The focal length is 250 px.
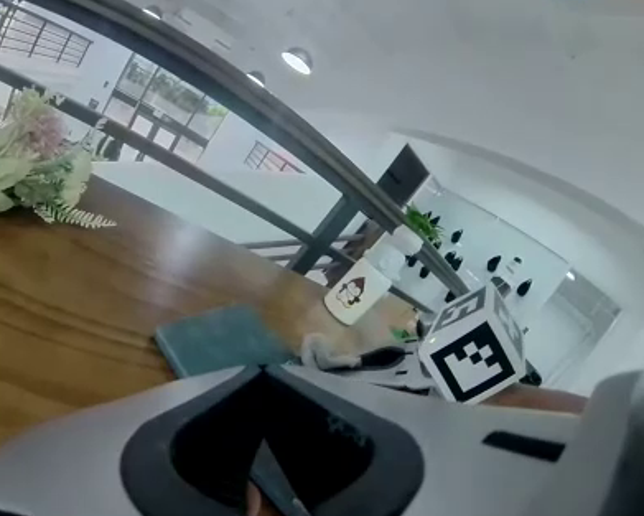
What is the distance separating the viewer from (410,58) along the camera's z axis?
2.75 metres

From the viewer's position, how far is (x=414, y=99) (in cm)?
278.9

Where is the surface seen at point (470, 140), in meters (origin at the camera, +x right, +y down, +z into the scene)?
(1.514, -1.120, 2.275)

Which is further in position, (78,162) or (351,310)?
(351,310)

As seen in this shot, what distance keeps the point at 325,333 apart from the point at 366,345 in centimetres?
12.9

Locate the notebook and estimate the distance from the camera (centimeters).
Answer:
(221, 340), 22.3 centimeters

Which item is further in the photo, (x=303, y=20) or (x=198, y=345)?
(x=303, y=20)

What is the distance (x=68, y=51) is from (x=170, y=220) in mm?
6175

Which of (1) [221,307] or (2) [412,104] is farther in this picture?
(2) [412,104]

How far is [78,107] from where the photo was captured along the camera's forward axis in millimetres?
289

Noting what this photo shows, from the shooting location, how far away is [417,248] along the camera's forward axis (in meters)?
0.49

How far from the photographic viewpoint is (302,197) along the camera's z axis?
228.0 cm

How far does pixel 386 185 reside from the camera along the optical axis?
4091 millimetres

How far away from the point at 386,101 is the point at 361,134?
61.7 cm

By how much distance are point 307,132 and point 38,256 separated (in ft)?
1.75

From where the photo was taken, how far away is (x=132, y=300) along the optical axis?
7.55 inches

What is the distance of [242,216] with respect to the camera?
6.747 ft

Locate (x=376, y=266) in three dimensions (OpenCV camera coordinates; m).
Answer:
(0.106, 0.016, 0.495)
